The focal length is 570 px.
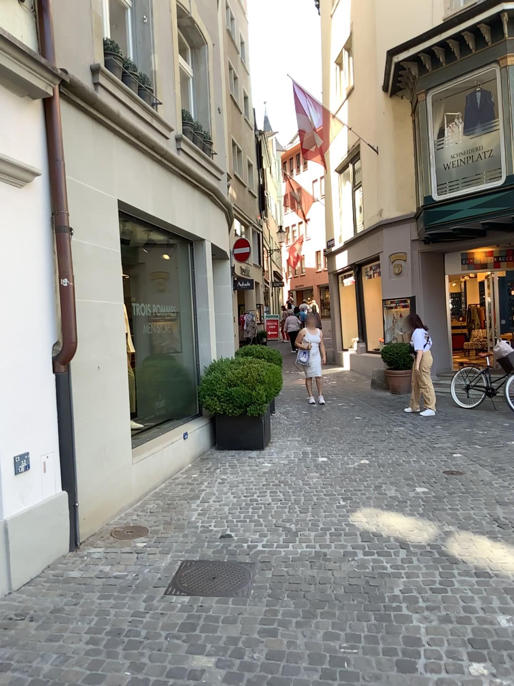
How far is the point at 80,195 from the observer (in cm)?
447

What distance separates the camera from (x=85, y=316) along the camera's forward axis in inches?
177

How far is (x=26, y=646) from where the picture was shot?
2.86 m

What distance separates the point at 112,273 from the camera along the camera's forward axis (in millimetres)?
4812

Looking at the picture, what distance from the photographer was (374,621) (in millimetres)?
3002

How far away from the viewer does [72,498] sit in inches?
159

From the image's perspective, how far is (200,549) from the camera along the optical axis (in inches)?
158

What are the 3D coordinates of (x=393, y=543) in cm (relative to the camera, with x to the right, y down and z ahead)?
(95, 142, 400)

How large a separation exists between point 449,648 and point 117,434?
301cm

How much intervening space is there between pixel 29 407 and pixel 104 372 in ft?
3.29

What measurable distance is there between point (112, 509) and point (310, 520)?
1626mm

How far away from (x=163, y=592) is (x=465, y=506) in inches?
101

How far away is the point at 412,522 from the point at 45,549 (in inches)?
104

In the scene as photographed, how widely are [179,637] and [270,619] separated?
0.49 metres

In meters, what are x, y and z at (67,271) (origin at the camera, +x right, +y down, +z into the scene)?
(-1.33, -0.49, 3.96)

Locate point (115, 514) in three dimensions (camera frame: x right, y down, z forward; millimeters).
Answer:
(-1182, 1434, 4715)

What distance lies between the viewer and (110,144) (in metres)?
4.89

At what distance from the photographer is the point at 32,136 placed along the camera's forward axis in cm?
377
